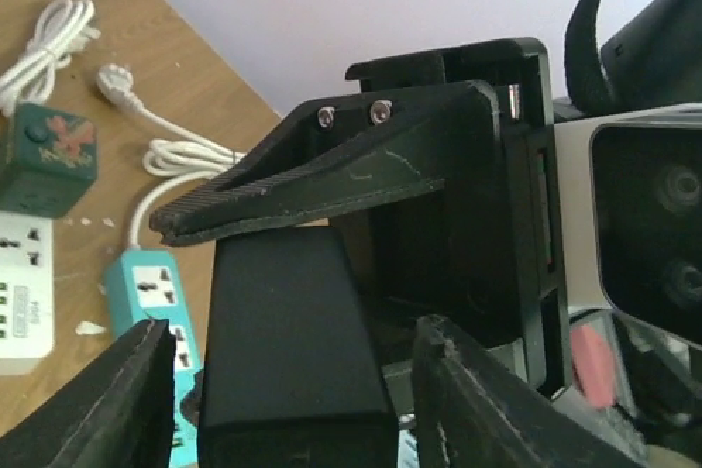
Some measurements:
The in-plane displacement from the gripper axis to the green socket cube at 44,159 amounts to 15.8 centimeters to the left and 8.6 centimeters down.
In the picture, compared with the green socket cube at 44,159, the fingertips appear lower.
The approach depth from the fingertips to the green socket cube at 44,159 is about 24.8 centimeters.
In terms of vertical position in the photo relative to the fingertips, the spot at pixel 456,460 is further down.
